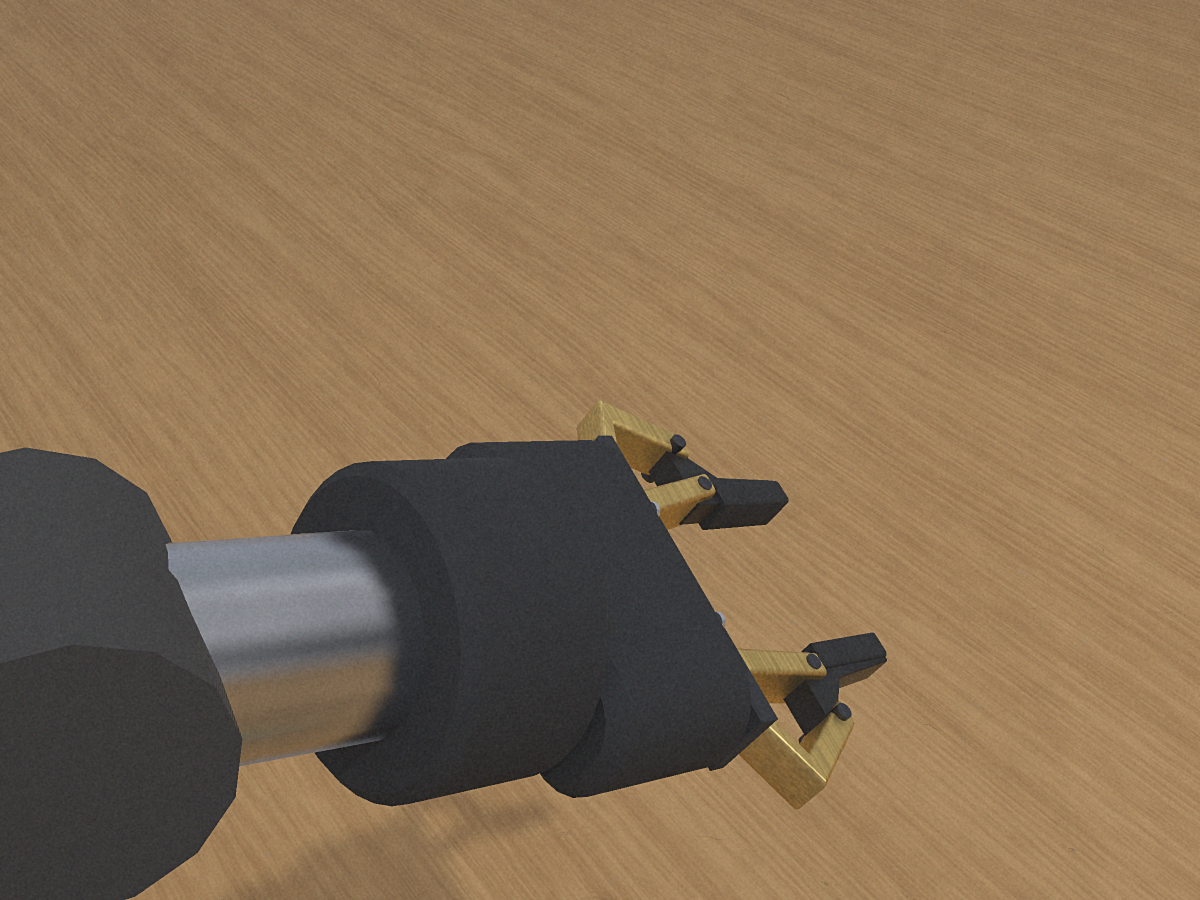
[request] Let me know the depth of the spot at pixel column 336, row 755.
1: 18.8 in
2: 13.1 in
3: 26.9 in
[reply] 2
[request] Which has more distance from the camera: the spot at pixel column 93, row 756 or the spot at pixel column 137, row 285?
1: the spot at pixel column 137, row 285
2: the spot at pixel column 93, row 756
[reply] 1
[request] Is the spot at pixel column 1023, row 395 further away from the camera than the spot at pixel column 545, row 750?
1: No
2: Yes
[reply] 2
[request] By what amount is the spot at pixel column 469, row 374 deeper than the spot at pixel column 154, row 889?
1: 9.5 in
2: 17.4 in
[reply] 2
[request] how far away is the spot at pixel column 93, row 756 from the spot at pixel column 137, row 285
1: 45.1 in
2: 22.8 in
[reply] 1
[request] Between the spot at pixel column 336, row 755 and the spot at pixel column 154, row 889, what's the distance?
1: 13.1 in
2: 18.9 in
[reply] 2
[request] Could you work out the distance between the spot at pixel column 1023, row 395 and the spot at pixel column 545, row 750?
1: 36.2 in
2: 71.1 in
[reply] 1
